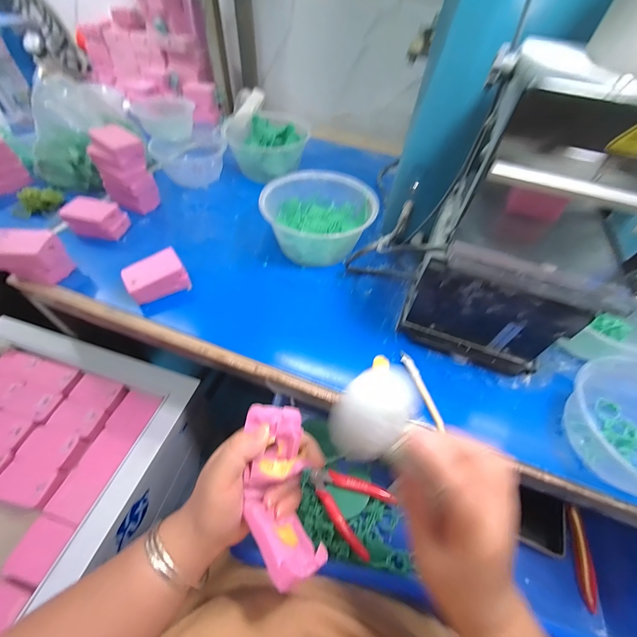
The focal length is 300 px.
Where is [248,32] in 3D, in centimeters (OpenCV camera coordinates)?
(-16.1, -65.1, 68.4)

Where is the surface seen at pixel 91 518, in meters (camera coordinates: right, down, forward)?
(-0.284, 0.250, 0.376)

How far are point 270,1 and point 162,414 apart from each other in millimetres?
868

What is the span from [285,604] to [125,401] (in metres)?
0.387

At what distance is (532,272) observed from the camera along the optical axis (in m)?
0.240

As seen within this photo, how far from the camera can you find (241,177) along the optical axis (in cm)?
58.6

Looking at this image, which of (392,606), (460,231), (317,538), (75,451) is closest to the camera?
(460,231)

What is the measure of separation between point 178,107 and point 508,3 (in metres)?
0.693

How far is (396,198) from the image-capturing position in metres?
0.435

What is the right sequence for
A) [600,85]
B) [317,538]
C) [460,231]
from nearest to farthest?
[600,85]
[460,231]
[317,538]

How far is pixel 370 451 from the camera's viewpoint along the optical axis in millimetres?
209

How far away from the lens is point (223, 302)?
426 millimetres

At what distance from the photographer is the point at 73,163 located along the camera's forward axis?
0.515m

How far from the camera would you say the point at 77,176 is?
53.1 cm

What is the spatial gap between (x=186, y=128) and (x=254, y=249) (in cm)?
46.7

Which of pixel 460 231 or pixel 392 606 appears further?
pixel 392 606

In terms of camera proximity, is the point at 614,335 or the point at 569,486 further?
the point at 614,335

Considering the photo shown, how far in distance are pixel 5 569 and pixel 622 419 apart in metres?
0.722

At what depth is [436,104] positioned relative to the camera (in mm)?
337

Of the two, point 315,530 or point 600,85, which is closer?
point 600,85

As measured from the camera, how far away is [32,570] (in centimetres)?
37.9

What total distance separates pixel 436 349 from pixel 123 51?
1.018 metres

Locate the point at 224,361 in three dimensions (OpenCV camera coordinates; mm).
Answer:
(-111, 51, 352)
